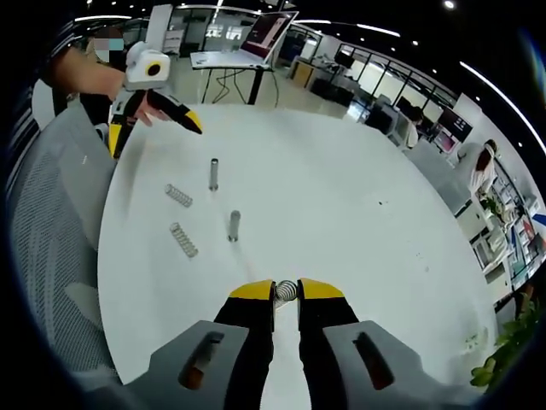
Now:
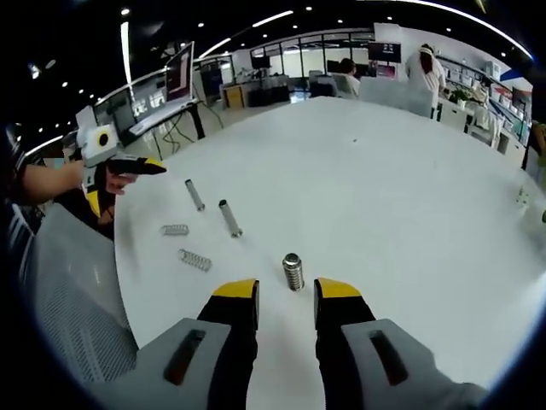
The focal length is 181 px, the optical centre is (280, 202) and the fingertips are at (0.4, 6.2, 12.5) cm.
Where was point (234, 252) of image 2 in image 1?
[222, 254]
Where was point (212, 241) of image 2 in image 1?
[207, 229]
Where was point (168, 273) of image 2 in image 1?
[153, 237]
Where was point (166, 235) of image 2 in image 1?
[168, 195]
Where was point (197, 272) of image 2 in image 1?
[181, 254]
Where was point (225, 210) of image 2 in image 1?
[235, 220]
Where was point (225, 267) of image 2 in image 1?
[209, 265]
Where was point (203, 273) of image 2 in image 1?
[186, 258]
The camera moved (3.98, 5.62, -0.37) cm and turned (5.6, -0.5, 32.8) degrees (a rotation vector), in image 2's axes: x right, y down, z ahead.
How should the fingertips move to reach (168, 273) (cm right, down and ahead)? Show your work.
Same point in image 1: (153, 237)
Lens distortion: too large to triangulate
Estimated depth ≈ 19.9 cm
Right of the camera ≈ -15.4 cm
Down from the camera ≈ 9.8 cm
From the fingertips = (right, down, depth) − fingertips = (-15.4, 9.8, 19.9) − (0.4, 6.2, 12.5) = (-15.8, 3.6, 7.4) cm
If I closed now, would that point be between the fingertips? no
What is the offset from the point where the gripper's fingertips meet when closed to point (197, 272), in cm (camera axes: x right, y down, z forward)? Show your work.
Same point in image 1: (181, 254)
Lens distortion: too large to triangulate
Estimated depth ≈ 19.9 cm
Right of the camera ≈ -10.5 cm
Down from the camera ≈ 8.9 cm
From the fingertips = (right, down, depth) − fingertips = (-10.5, 8.9, 19.9) − (0.4, 6.2, 12.5) = (-10.9, 2.7, 7.4) cm
If I closed now, would that point be between the fingertips? no
